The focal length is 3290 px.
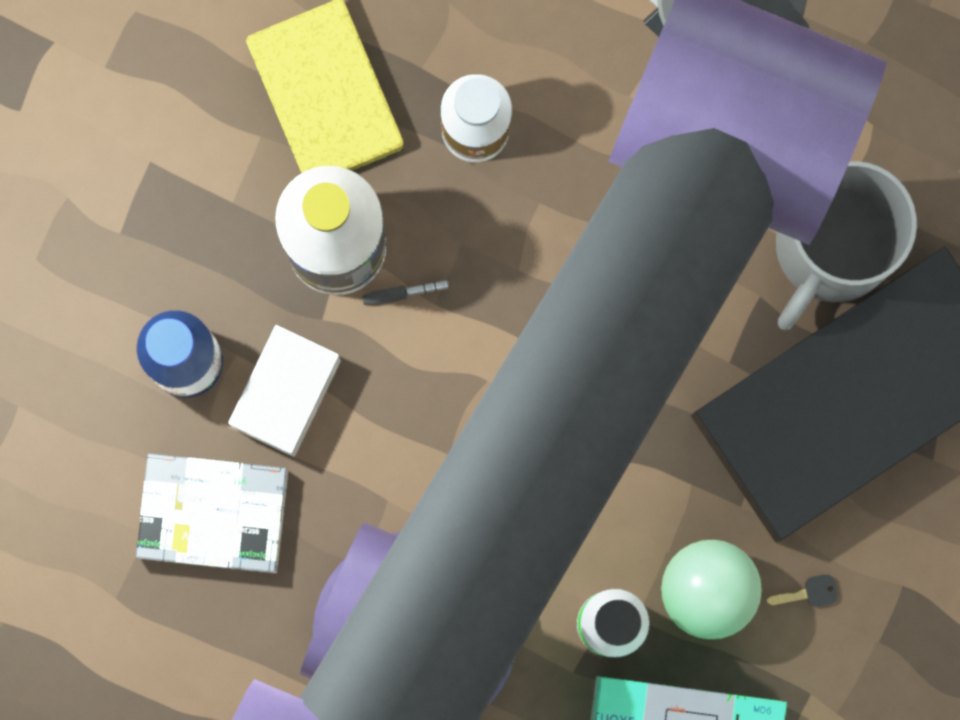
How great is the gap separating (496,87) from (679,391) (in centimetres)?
25.0

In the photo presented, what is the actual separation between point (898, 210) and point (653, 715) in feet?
1.229

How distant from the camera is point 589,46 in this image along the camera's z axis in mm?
2273

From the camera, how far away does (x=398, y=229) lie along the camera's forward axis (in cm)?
226.1

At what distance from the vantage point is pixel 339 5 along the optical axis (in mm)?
2246

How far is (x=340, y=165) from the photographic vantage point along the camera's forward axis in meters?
2.237

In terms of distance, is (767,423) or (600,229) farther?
(767,423)

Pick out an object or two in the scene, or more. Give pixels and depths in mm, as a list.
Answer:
- sponge [325, 90]: 2241 mm
- block [285, 391]: 2201 mm

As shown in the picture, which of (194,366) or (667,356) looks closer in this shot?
(667,356)

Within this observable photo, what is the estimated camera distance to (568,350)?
163.3 centimetres

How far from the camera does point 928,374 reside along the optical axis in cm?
221.4

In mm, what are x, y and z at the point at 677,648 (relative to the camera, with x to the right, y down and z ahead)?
(134, 196, 2238)

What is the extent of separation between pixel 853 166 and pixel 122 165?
50.2cm

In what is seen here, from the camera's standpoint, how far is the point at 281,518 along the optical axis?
2.225 meters

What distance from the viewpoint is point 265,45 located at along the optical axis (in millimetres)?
2244

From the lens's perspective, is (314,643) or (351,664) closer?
(351,664)

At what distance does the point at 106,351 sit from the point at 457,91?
31.2 centimetres

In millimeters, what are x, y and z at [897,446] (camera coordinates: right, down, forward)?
(280, 58, 2209)
